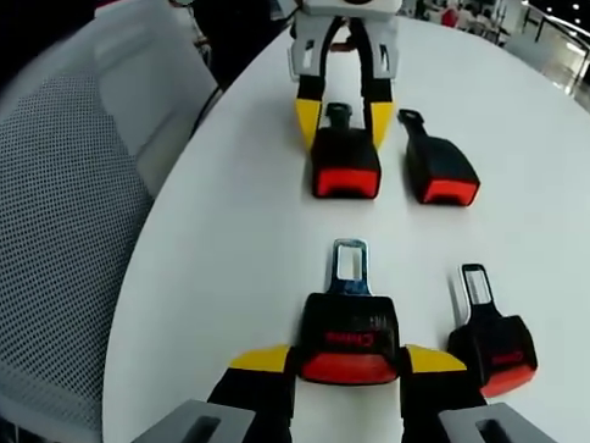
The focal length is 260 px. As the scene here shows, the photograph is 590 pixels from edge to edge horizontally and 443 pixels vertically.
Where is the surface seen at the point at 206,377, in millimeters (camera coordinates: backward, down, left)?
(-127, 90, 56)

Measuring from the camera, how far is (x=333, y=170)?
0.178 meters

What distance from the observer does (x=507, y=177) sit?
208 mm

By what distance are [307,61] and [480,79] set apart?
0.484 meters

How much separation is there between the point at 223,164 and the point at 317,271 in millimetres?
141

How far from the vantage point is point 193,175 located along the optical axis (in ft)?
0.763

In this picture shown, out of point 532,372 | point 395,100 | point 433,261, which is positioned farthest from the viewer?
point 395,100

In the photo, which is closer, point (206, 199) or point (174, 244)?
point (174, 244)

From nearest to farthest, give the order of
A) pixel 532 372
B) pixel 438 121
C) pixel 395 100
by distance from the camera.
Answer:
pixel 532 372
pixel 438 121
pixel 395 100

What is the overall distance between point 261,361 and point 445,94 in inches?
17.10

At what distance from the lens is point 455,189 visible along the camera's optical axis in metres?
0.170

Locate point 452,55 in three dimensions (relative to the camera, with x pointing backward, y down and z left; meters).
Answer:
(-0.517, -0.478, -0.421)

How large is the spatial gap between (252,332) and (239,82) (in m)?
0.371

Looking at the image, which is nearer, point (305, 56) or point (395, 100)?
point (305, 56)

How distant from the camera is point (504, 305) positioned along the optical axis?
0.131 metres

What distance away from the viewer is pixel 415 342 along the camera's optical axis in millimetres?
129

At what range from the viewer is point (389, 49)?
0.187m

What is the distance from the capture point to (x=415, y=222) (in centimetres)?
18.2

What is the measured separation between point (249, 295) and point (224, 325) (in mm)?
25

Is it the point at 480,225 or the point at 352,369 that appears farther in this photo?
the point at 480,225

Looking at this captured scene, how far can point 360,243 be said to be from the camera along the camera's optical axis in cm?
17.1

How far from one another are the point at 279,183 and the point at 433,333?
16.3cm

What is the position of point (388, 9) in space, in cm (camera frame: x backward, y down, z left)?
(-15.1, -17.8, -6.8)
